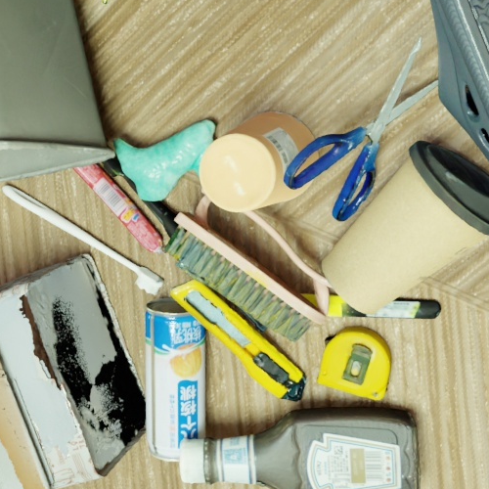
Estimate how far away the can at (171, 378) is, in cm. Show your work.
Edge pixels: (170, 297), (169, 461)
Real size across the view: about 14.6 cm
Apparent size = sqrt((170 - 169)^2 + (461 - 297)^2) = 164 px
Focal length: about 900 px
Distance = focal length * real size / apparent size = 900 * 14.6 / 164 = 80.1 cm
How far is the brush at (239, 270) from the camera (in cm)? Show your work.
Edge pixels: (161, 220), (307, 331)
Real size across the view: about 15.1 cm
Apparent size = sqrt((307 - 161)^2 + (331 - 220)^2) = 183 px
Distance = focal length * real size / apparent size = 900 * 15.1 / 183 = 74.3 cm
